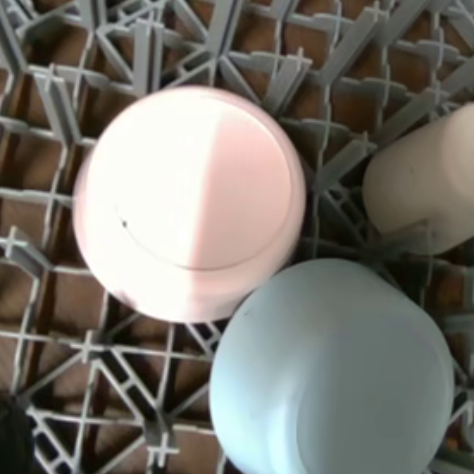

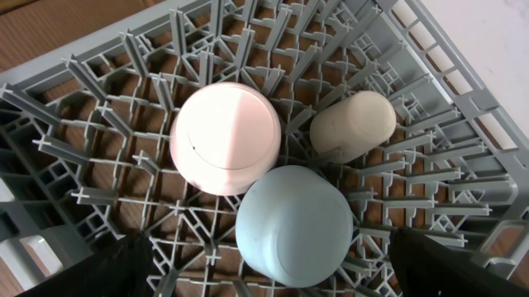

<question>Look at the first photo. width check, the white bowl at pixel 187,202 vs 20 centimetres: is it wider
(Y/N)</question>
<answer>N.</answer>
